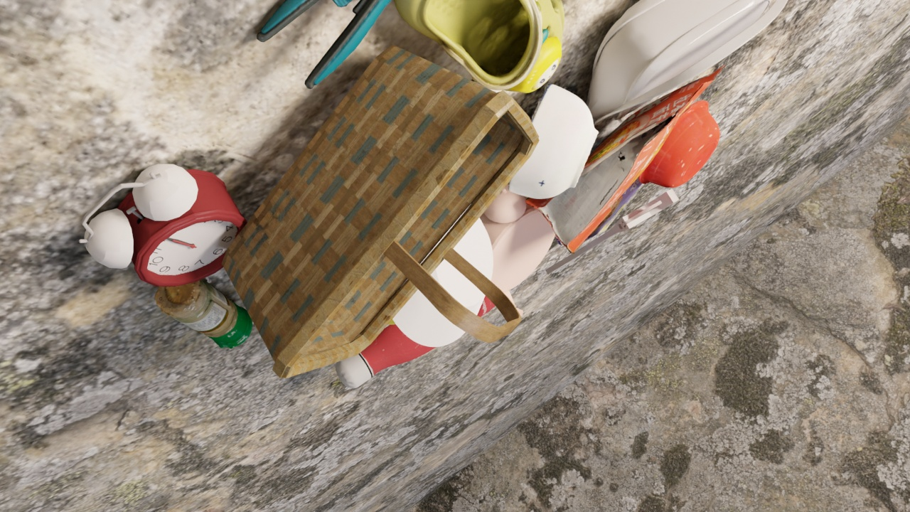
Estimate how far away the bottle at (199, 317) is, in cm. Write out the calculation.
Edges: (160, 286), (244, 342)
Physical size across the view ~ 8.9 cm
Size in the image = sqrt((244 - 160)**2 + (342 - 286)**2) = 101 px
Focal length ~ 650 px
Distance = focal length * physical size / size in the image = 650 * 8.9 / 101 = 57.3 cm
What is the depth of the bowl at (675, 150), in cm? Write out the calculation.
Edges: (702, 100), (644, 183)
Physical size across the view ~ 13.2 cm
Size in the image = sqrt((702 - 644)**2 + (183 - 100)**2) = 101 px
Distance = focal length * physical size / size in the image = 650 * 13.2 / 101 = 85.0 cm
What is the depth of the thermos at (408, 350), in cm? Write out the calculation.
Edges: (337, 375), (489, 299)
Physical size across the view ~ 22.6 cm
Size in the image = sqrt((489 - 337)**2 + (375 - 299)**2) = 170 px
Distance = focal length * physical size / size in the image = 650 * 22.6 / 170 = 86.4 cm
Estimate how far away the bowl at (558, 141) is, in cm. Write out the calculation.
Edges: (574, 93), (532, 198)
Physical size across the view ~ 11.3 cm
Size in the image = sqrt((574 - 532)**2 + (198 - 93)**2) = 113 px
Distance = focal length * physical size / size in the image = 650 * 11.3 / 113 = 65.0 cm
